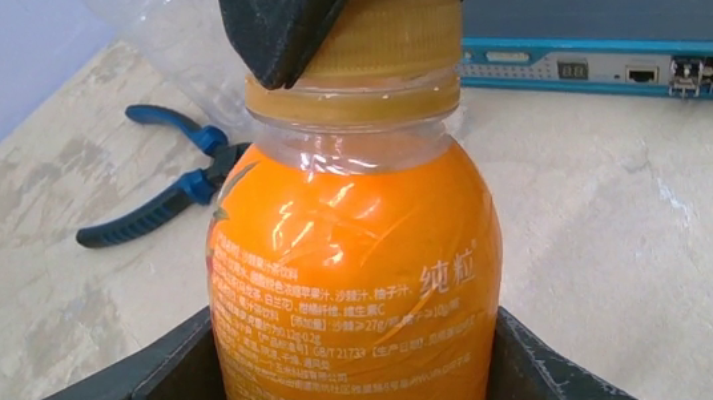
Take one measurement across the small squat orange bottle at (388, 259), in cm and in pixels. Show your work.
Actual size: about 5.6 cm
Edges: (208, 259), (500, 259)
Apparent size = 500 - 208 = 292 px
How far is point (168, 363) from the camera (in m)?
0.101
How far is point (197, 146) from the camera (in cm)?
42.5
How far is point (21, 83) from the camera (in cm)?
50.9
